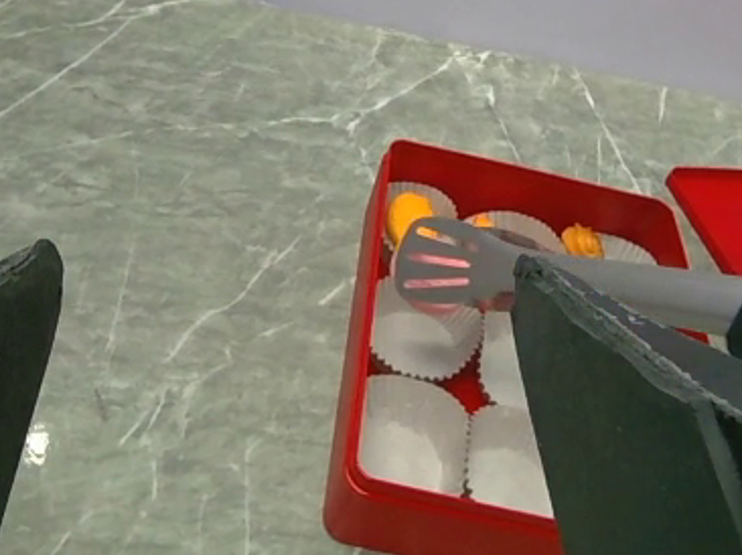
> Does reaching the red box near <369, 513> mean moving the hand left or right? Reply in plain English.
For the red box near <369, 513>, it's right.
> How far should the end effector advance along its axis to be level with the red box near <369, 513>? Reply in plain English.
Around 31 mm forward.
